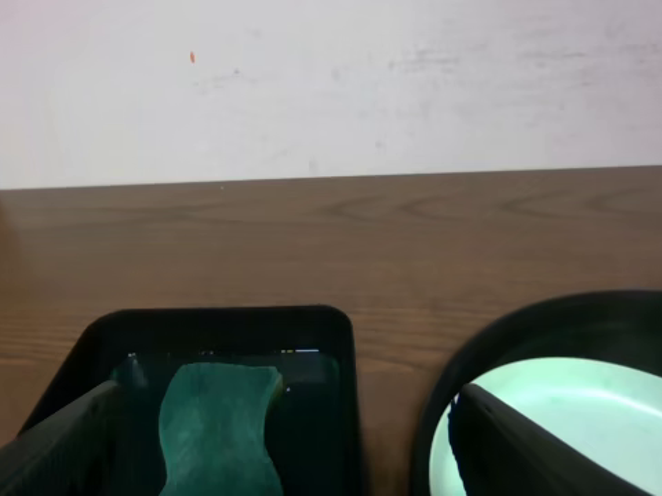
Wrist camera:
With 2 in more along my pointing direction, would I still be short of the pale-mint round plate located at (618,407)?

yes

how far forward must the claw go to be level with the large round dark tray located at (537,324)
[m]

For the fingertips to be even with the large round dark tray located at (537,324), the arm must advance 0.195 m.

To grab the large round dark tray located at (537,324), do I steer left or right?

In the photo, the large round dark tray located at (537,324) is found to the right of the gripper.

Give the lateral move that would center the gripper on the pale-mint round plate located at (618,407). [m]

Laterally, the pale-mint round plate located at (618,407) lies away from the gripper tips by 0.196 m right.

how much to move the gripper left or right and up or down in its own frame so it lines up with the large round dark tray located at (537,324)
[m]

To center the large round dark tray located at (537,324) on the tool axis, the gripper moves 0.179 m right and 0.119 m down.

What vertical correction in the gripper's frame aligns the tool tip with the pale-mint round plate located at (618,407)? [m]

For the arm to point straight at the pale-mint round plate located at (618,407), its up/down shift in the gripper's own frame is 0.129 m down.

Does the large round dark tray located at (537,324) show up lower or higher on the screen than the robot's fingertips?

The large round dark tray located at (537,324) is higher in the shot.

